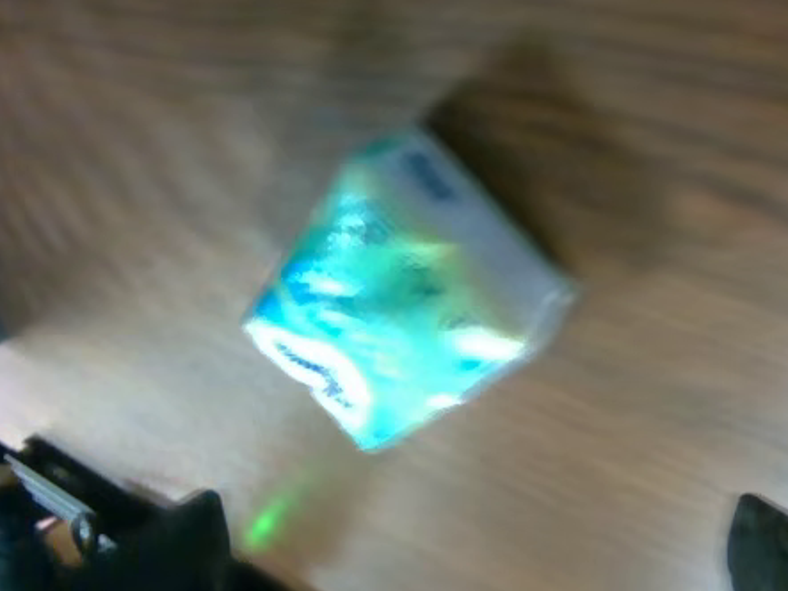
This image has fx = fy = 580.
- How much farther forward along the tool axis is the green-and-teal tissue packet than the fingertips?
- 32 mm.
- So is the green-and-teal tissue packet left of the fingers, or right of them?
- Left.
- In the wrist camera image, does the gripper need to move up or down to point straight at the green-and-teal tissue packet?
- Up.
